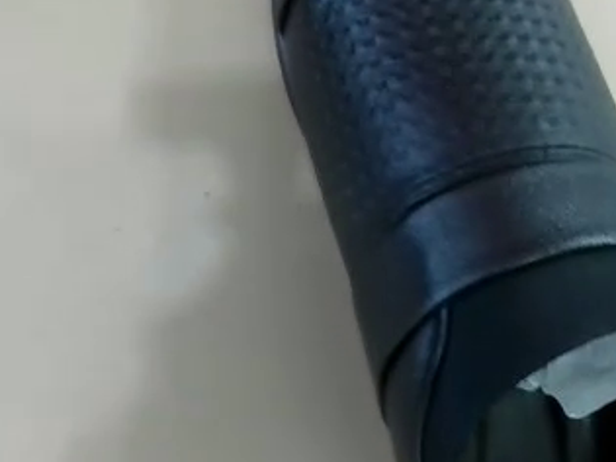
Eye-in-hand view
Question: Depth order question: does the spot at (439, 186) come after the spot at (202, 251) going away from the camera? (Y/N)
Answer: N

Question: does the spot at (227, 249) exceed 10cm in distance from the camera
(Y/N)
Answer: Y

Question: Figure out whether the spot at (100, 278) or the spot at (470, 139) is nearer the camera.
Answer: the spot at (470, 139)

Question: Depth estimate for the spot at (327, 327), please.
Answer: 21.8cm

